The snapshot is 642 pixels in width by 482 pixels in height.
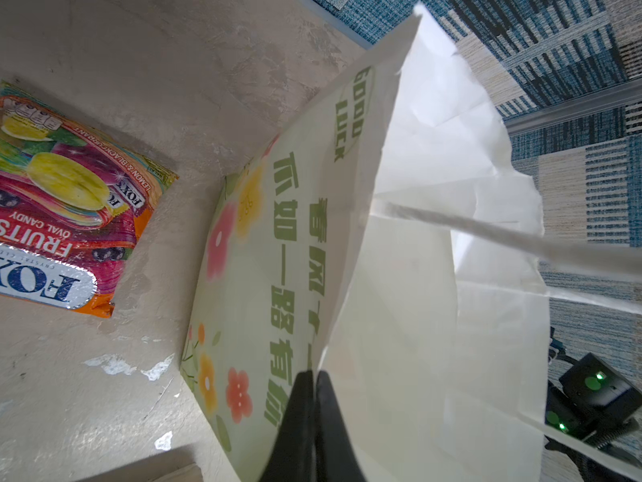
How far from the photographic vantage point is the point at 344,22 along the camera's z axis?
1.489ft

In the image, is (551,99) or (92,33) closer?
(92,33)

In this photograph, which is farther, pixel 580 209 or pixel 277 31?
pixel 580 209

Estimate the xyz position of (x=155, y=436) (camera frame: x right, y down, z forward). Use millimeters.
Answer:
(-168, 184, 272)

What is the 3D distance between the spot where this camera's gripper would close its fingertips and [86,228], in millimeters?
226

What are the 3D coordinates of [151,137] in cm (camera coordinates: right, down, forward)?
(-17.5, -10.0, 26.9)

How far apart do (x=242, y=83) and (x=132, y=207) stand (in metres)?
0.195

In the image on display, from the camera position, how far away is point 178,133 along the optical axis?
28.3cm

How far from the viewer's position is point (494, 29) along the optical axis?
1.527ft

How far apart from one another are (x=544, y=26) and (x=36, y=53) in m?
0.691

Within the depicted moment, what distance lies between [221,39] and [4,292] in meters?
0.309

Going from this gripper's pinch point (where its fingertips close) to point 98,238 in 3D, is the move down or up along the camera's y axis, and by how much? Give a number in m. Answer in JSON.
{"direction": "up", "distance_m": 0.050}

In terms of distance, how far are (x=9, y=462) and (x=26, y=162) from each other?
224 mm

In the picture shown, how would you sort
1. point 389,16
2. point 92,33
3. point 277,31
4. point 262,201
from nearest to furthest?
point 262,201 < point 92,33 < point 277,31 < point 389,16

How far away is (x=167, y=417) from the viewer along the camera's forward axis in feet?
0.914

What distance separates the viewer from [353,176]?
0.303 ft

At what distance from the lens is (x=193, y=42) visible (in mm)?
293

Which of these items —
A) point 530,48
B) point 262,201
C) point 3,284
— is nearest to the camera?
point 262,201

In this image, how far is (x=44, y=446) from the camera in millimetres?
224

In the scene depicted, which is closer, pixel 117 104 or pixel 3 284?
pixel 3 284

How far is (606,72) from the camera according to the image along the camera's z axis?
54.6 centimetres

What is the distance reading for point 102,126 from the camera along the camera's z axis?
0.804 ft

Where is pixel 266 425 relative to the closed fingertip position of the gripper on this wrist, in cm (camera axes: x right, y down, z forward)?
(-2.1, 2.8, 2.6)

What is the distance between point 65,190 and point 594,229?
889 mm

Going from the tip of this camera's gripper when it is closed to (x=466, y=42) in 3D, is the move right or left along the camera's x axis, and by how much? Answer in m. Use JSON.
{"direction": "right", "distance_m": 0.271}

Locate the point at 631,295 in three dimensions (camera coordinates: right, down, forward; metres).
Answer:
(0.612, 0.099, 0.556)

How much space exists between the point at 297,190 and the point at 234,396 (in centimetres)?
11.0
